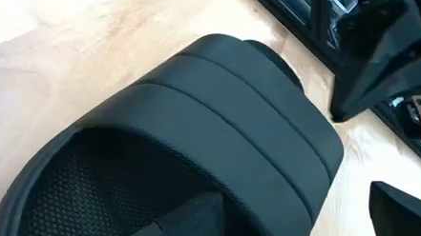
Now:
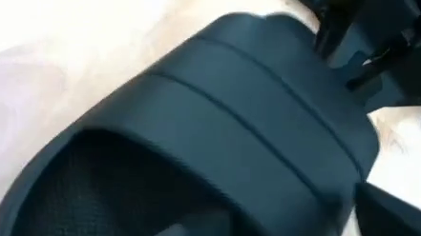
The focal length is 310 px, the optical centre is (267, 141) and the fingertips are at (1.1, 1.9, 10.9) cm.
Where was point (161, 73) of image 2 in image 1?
[158, 82]
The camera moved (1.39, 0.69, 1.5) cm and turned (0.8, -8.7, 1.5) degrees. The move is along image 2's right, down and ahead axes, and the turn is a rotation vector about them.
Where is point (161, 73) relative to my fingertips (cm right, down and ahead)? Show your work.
Match in image 1: (158, 82)
Lens distortion: small
With the camera's turn undone = (158, 82) rotated by (-0.8, 8.7, -1.5) degrees = (207, 91)
Shift in x = 207 − 161 = 46 px
Pixels from centre = 207 − 267 = -60 px
Depth = (focal length × move right − pixels from centre × move ahead) ÷ shift = (310 × 1.39 − (-60) × 1.5) ÷ 46 = (430.9 − (-90)) ÷ 46 = 520.9 ÷ 46 = 11.3 cm
Right of the camera = (x − centre x) × depth ÷ focal length = (161 − 267) × 11.3 ÷ 310 = -3.9 cm
Down from the camera = (y − centre y) × depth ÷ focal length = (73 − 141) × 11.3 ÷ 310 = -2.5 cm
Offset = (right, down, depth) − fingertips = (-3.9, -2.5, 11.3) − (1.1, 1.9, 10.9) = (-5.0, -4.4, 0.4) cm
Would closing now pinch that exact spot? no
